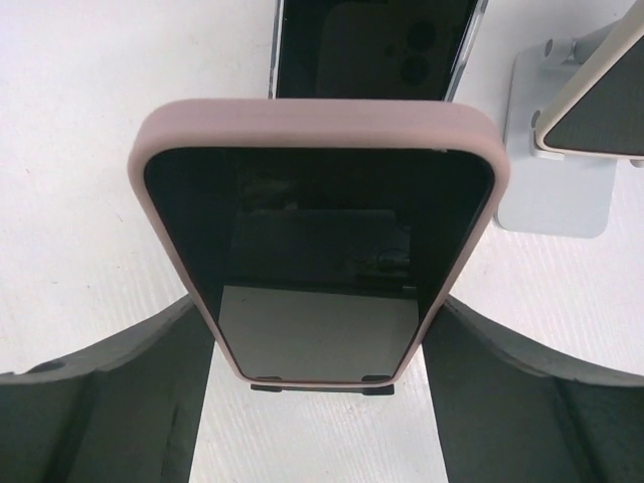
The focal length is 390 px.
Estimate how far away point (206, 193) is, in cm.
7.9
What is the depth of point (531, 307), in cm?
24.6
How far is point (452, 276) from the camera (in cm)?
10.3
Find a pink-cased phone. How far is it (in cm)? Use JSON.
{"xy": [199, 123], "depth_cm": 6.8}
